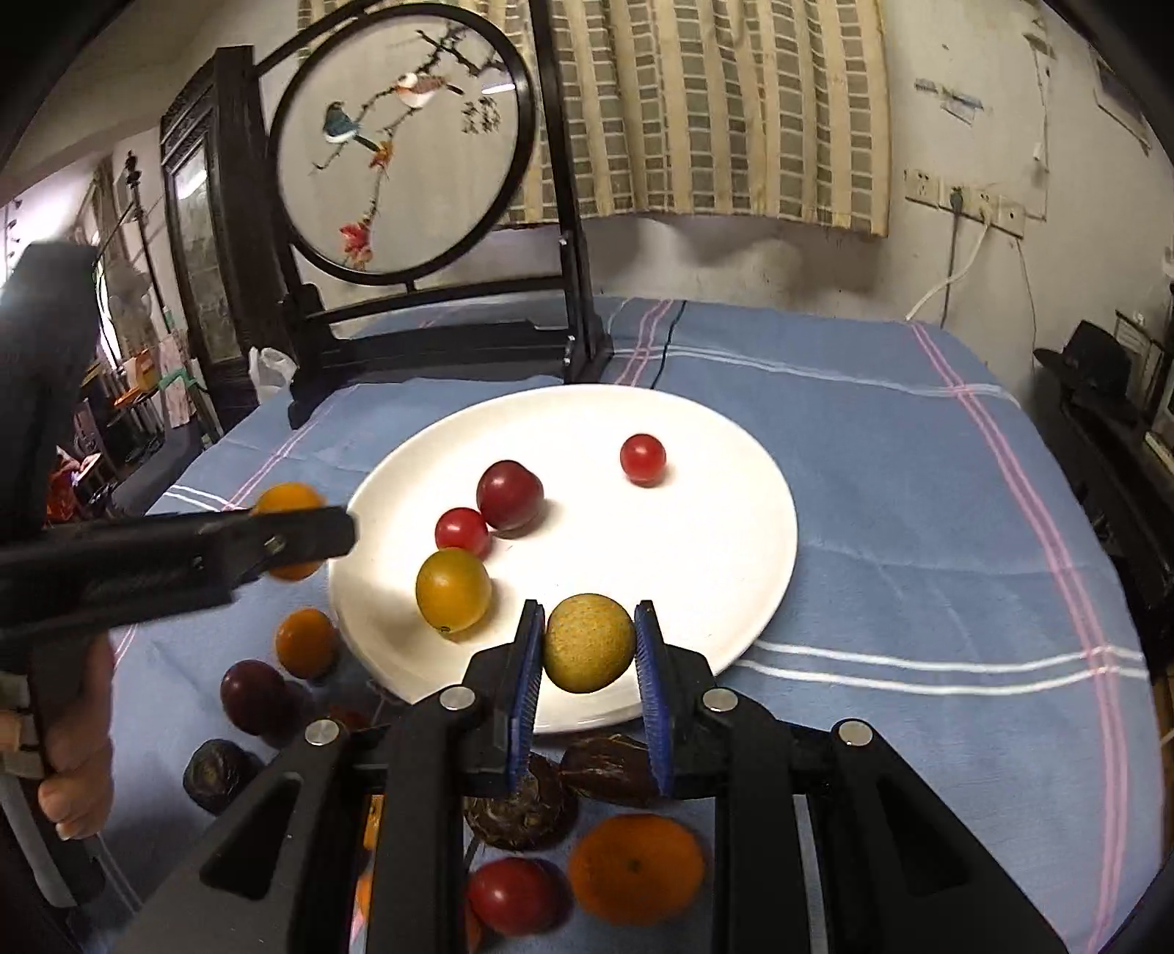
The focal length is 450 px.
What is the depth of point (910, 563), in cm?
21.4
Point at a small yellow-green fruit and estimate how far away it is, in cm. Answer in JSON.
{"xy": [589, 643], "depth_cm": 10.9}
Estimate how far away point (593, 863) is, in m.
0.112
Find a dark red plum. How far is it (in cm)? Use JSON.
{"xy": [508, 494], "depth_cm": 24.5}
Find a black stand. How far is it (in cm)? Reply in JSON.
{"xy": [400, 140], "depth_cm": 28.6}
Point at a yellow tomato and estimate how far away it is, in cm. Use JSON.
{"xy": [453, 589], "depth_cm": 19.5}
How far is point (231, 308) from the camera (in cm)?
108.2
